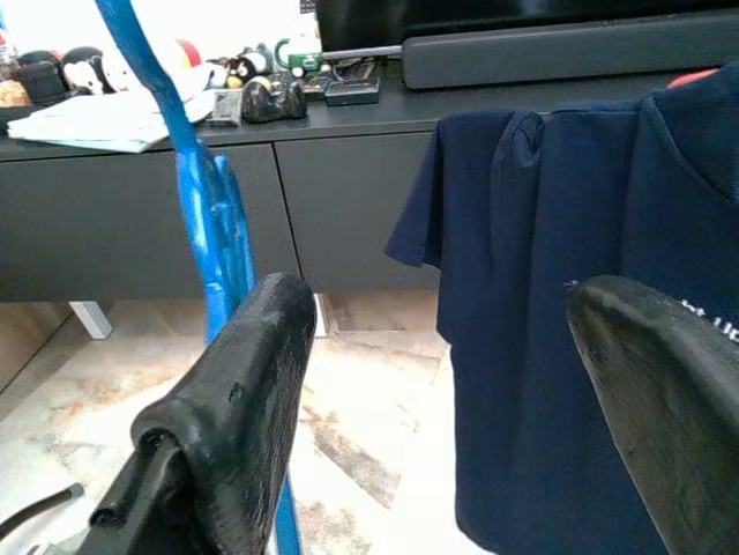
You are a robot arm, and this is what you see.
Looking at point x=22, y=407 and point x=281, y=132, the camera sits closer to point x=281, y=132.
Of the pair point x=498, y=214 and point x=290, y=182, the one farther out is point x=290, y=182.
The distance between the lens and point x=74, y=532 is 851 millimetres.
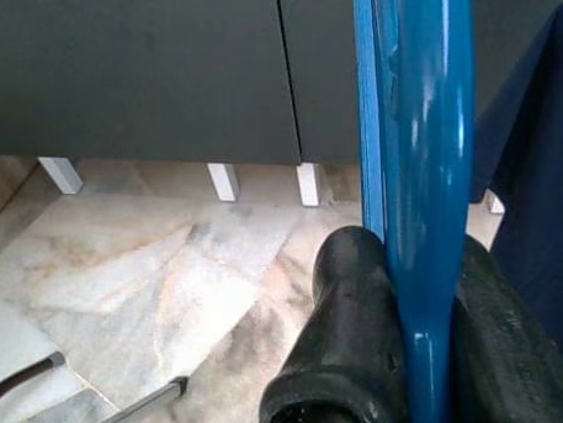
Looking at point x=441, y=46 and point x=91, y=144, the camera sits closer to point x=441, y=46.
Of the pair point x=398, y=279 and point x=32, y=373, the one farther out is point x=32, y=373.
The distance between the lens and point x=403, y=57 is 63 millimetres.
